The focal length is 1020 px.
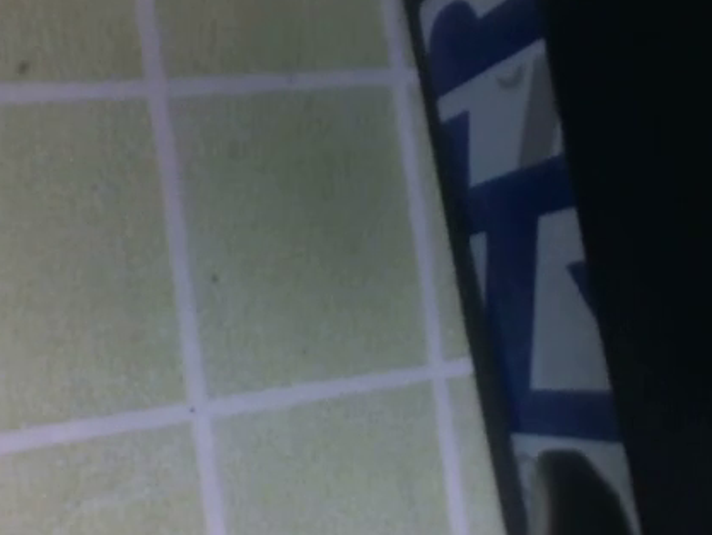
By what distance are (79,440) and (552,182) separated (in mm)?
76

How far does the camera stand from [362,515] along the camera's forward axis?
0.156m

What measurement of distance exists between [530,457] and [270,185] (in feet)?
0.192

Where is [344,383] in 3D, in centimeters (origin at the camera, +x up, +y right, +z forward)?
(-1.8, -0.2, 15.8)

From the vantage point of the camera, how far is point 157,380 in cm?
14.8

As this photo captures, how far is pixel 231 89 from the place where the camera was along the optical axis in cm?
15.7

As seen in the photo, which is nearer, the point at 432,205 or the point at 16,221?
the point at 16,221

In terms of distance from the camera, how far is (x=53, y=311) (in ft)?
0.472

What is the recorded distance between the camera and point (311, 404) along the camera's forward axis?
6.13 inches

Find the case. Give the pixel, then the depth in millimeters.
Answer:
[507,233], 158 millimeters

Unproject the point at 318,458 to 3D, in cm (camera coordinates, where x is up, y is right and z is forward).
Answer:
(-2.9, -0.6, 15.5)

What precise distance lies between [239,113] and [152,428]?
0.161 ft

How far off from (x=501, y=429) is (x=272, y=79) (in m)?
0.066

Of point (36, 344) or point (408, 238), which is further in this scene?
point (408, 238)

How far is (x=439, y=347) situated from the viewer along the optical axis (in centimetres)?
16.4

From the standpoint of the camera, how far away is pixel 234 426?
5.94 inches

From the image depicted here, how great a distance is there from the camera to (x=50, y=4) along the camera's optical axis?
0.490 ft
